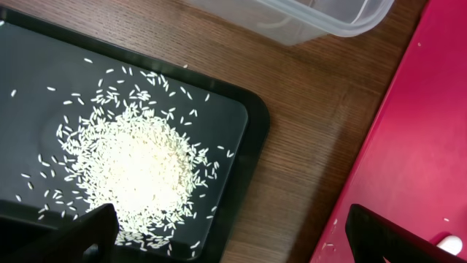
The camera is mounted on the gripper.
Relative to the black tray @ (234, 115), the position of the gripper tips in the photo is lower.
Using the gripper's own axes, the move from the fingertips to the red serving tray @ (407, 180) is 18.1 cm right, 7.9 cm down and 12.6 cm forward.
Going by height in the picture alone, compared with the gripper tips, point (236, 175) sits higher.
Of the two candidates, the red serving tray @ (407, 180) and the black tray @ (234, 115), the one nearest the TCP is the black tray.
